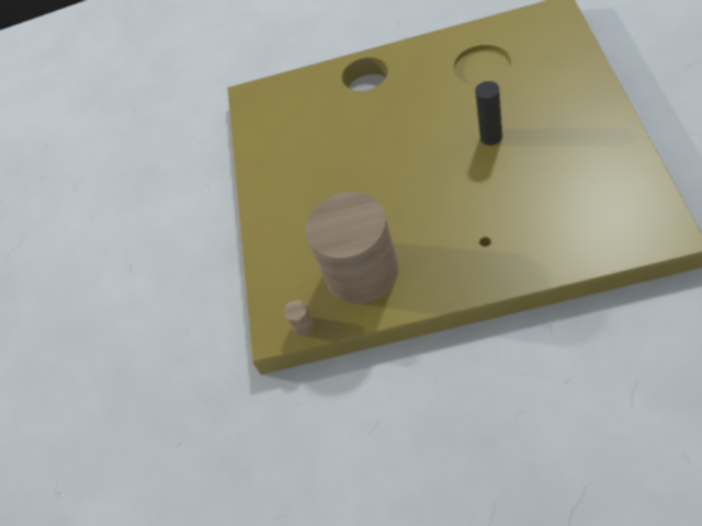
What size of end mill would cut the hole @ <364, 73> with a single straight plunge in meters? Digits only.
0.03

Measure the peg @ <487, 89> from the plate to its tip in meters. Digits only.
0.03

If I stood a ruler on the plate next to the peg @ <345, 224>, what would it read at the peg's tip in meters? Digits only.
0.04

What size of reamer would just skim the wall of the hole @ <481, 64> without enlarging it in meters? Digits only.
0.03

